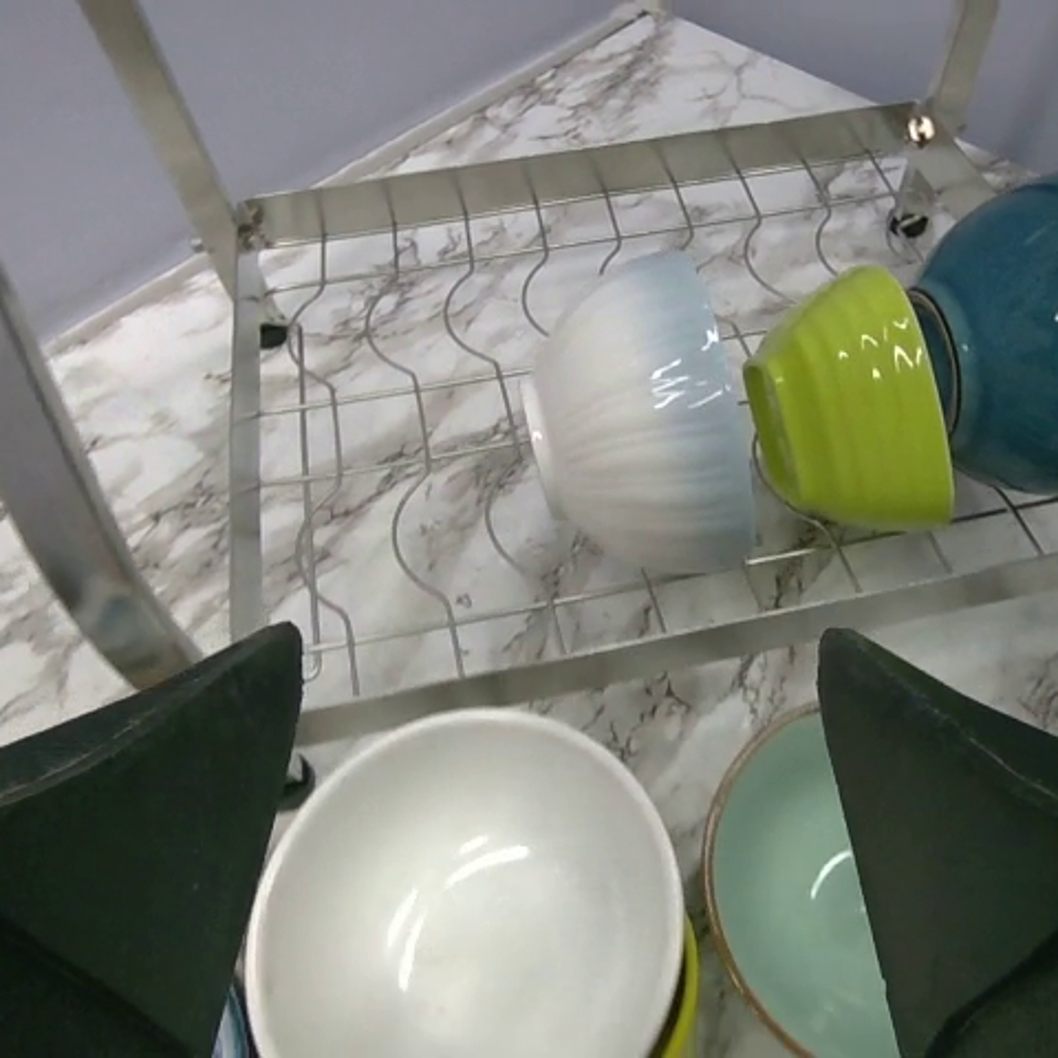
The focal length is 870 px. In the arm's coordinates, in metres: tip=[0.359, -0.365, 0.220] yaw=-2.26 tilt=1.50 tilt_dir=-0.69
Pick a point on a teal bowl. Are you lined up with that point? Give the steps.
Teal bowl: at (790, 924)
Where the gripper would land if lowered vertically: (586, 870)
Offset right in the picture: about 0.071 m
Offset up in the picture: about -0.003 m
Picture right, in the arm's axes = (cos(yaw), sin(yaw)) = (cos(-2.26), sin(-2.26)) = (-0.636, -0.772)
Picture up, in the arm's axes = (-sin(yaw), cos(yaw)) = (0.772, -0.636)
Move = offset right * picture right + offset up * picture up = 0.071 * (-0.636, -0.772) + (-0.003) * (0.772, -0.636) = (-0.047, -0.053) m
Target = tip + move = (0.359, -0.365) + (-0.047, -0.053) = (0.312, -0.418) m
Length of the move = sqrt((-0.047)^2 + (-0.053)^2) = 0.071 m
Lined up (within 0.02 m)? 0.071 >= 0.02, so no
